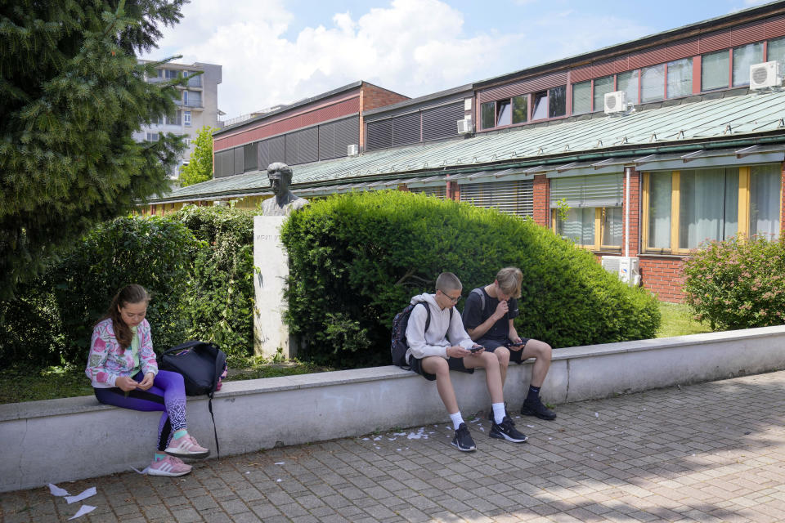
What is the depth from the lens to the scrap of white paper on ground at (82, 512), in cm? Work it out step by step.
Opposite edges: (68, 519), (96, 507)
Actual size across the view ~ 17.7 cm
Size in pixels = sqrt((96 - 68)**2 + (519 - 507)**2) = 30 px
Focal length ~ 670 px
Depth = focal length * actual size / size in pixels = 670 * 17.7 / 30 = 395.3 cm
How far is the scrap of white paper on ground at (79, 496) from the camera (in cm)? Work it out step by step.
Opposite edges: (66, 501), (96, 490)
Actual size across the view ~ 19.8 cm
Size in pixels = sqrt((96 - 66)**2 + (501 - 490)**2) = 32 px
Depth = focal length * actual size / size in pixels = 670 * 19.8 / 32 = 414.6 cm
